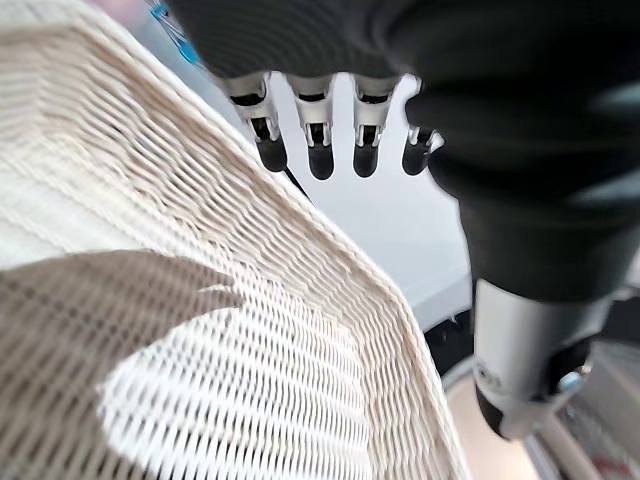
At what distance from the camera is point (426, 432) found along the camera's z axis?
0.783 ft

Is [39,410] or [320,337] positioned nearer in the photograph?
[39,410]

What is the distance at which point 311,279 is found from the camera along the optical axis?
0.905 ft

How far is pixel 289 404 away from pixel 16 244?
0.172m

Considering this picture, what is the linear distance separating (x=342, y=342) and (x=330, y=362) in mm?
31

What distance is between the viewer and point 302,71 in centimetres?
7.6

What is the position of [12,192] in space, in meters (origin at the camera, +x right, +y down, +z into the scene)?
(-0.152, -0.032, 0.150)

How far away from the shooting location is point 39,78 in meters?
0.159

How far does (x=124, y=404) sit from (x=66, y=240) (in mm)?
87

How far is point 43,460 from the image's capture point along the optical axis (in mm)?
113

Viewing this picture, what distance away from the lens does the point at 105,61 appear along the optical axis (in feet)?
0.557

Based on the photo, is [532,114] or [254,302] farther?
[254,302]

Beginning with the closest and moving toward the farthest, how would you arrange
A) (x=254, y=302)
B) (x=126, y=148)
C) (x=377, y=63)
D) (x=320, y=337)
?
(x=377, y=63), (x=126, y=148), (x=254, y=302), (x=320, y=337)

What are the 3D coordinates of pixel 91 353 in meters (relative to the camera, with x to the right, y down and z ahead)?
(-0.107, 0.043, 0.142)

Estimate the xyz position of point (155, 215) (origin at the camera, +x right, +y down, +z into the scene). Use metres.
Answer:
(-0.115, -0.029, 0.210)

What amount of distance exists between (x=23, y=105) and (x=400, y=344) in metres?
0.307

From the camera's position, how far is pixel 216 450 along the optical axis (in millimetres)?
160

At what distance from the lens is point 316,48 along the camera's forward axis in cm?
6.8

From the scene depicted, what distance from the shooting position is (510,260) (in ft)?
0.195

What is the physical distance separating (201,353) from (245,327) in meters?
0.040

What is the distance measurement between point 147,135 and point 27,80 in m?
0.057

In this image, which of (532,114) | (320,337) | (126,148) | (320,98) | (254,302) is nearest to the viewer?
(532,114)
